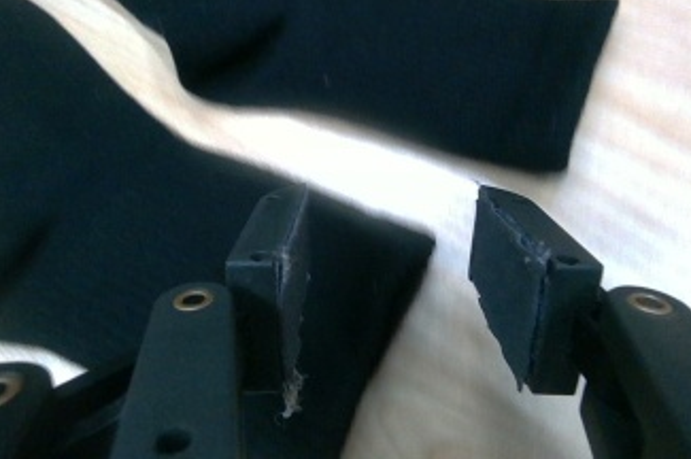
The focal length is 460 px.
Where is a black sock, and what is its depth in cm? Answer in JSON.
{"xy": [441, 60], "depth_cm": 15.9}
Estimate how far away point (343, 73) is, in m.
0.16
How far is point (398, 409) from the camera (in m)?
0.12
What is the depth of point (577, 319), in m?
0.07
